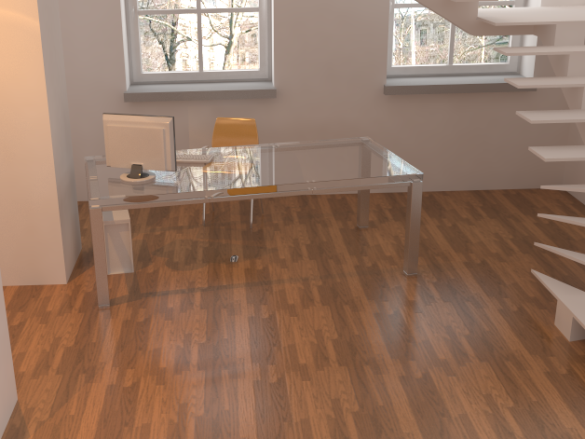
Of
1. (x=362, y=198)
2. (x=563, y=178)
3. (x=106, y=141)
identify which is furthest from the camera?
(x=563, y=178)

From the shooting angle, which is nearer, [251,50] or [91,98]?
[91,98]

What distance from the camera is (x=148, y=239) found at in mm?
6592

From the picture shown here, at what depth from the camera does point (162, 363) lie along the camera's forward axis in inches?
184

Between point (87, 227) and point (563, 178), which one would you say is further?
point (563, 178)

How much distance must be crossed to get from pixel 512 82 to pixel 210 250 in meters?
2.51

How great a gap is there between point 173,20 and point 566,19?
4382 mm

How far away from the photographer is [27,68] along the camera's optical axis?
5228 millimetres

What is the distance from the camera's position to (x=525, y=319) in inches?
207

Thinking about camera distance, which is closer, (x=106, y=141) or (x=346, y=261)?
(x=106, y=141)

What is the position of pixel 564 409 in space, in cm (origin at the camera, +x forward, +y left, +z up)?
(428, -138, -97)

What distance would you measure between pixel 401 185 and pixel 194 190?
1416mm

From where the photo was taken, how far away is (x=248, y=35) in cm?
924

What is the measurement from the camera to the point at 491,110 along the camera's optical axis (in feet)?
24.9

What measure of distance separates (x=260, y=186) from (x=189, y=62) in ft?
14.1

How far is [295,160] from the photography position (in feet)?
19.6

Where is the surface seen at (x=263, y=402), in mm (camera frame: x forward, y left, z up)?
(4306, 154, -958)

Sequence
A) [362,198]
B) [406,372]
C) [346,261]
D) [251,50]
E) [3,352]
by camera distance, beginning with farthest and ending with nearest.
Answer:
[251,50] → [362,198] → [346,261] → [406,372] → [3,352]

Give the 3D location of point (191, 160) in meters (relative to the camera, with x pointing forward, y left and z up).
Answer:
(5.92, 0.73, 0.42)

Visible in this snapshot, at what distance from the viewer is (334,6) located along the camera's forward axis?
7.16m

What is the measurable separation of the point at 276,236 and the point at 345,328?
1690 millimetres

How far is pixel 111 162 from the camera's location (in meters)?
5.62

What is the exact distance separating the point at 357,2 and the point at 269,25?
0.84 metres
